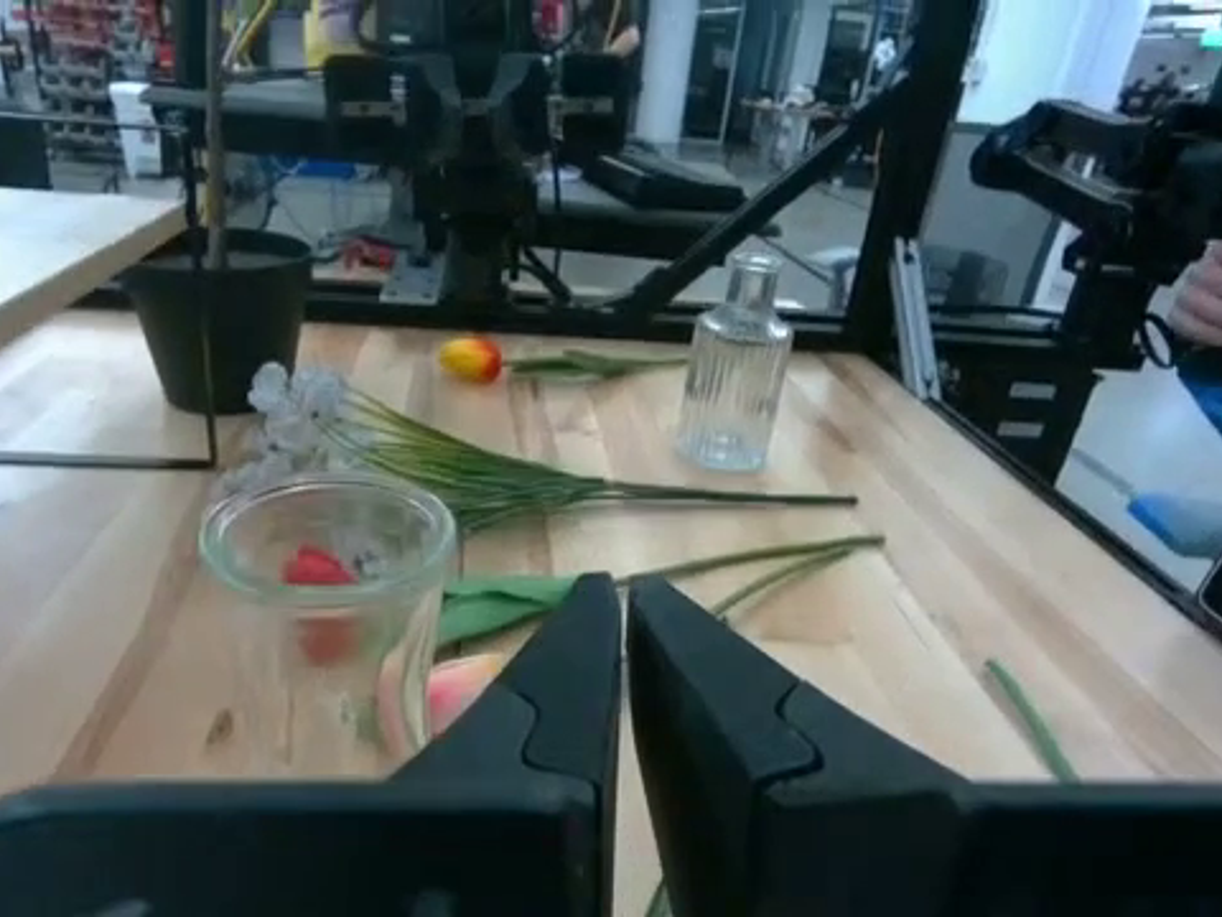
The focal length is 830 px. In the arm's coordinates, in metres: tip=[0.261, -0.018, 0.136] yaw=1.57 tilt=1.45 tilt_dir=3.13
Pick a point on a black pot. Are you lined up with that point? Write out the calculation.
Black pot: at (255, 291)
Where the gripper would land if it went straight down: below the image
Gap right in the image ~ -0.181 m
Gap up in the image ~ 0.399 m
Image right, in the arm's axes = (cos(yaw), sin(yaw)) = (cos(1.57), sin(1.57)) = (0.001, 1.000)
Image up, in the arm's axes = (-sin(yaw), cos(yaw)) = (-1.000, 0.001)
Move = gap right * image right + gap up * image up = -0.181 * (0.001, 1.000) + 0.399 * (-1.000, 0.001) = (-0.399, -0.181) m
New position = tip + move = (0.261, -0.018) + (-0.399, -0.181) = (-0.138, -0.199) m
Length of the move = sqrt((-0.399)**2 + (-0.181)**2) = 0.438 m
Lined up (within 0.02 m)? 0.438 >= 0.02, so no
